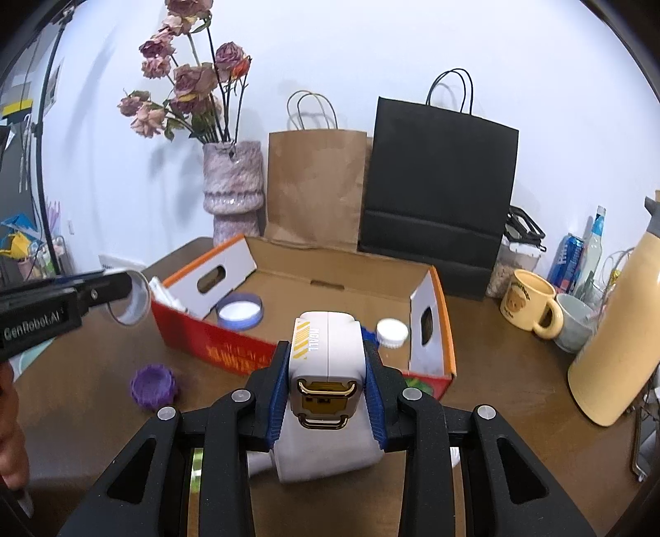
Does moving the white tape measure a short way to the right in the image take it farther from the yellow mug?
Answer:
No.
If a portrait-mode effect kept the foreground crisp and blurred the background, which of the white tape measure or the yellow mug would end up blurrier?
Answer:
The yellow mug.
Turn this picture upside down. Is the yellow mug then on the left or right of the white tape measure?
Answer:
Left.
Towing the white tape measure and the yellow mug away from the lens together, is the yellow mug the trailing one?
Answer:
No.
